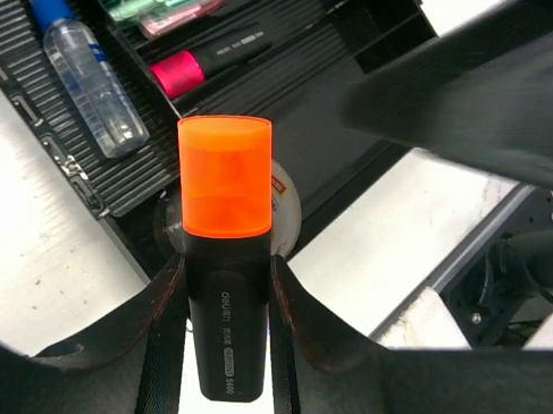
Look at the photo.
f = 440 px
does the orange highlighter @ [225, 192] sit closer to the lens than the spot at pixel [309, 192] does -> yes
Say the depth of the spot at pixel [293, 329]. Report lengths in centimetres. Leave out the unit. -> 8.5
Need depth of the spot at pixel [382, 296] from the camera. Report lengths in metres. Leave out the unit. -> 0.390
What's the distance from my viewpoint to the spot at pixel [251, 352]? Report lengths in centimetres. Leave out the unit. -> 14.4
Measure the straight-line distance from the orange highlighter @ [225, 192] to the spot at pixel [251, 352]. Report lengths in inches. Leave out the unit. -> 2.3
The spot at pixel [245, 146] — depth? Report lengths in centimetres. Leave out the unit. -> 11.6
